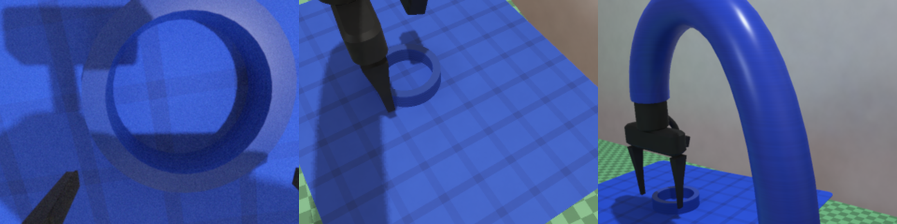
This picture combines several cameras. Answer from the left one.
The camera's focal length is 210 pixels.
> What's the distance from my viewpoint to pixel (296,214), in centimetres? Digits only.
14
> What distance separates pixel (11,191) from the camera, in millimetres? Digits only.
136
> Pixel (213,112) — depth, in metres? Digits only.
0.12
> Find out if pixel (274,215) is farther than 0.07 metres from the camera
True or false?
true
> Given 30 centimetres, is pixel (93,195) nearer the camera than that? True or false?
true
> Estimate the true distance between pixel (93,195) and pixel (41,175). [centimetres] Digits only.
4
